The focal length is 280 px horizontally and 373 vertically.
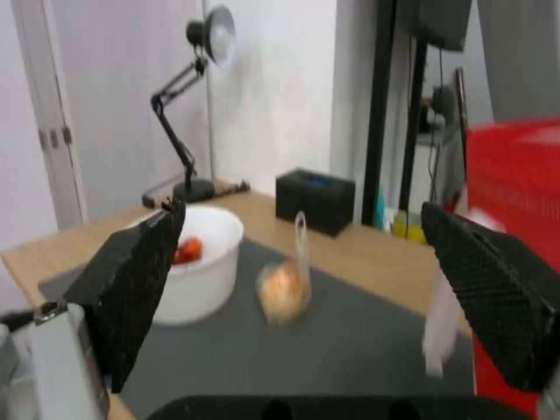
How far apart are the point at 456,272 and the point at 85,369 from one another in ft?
0.374

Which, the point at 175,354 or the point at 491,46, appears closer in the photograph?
the point at 175,354

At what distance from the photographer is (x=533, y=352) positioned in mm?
71

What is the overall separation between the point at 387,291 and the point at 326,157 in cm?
39.2

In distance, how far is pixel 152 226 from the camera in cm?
10.1

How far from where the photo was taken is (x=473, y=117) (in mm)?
2390

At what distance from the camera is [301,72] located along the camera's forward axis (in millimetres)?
857

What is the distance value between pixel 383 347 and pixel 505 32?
1.544 meters

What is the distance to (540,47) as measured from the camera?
1206 millimetres

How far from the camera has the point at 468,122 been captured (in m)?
2.411

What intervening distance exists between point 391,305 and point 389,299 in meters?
0.014

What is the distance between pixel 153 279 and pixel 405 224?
106.0cm

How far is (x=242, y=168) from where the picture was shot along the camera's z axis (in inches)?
42.61

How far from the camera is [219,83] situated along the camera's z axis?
3.507 ft

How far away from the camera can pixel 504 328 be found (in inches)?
3.14

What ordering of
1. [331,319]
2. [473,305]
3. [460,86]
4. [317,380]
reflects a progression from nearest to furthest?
[473,305] → [317,380] → [331,319] → [460,86]

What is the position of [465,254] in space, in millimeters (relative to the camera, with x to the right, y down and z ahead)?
(64, 11, 97)

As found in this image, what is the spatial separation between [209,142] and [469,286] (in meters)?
1.125

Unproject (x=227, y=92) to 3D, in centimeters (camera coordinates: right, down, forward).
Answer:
(-20.2, -33.2, 105.7)

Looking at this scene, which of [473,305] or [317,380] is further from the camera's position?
[317,380]

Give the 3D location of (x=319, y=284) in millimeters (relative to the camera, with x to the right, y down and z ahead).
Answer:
(78, 114, 580)

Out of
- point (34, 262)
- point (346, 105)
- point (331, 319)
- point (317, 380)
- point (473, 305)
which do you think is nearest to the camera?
point (473, 305)

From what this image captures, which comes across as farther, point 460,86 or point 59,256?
point 460,86
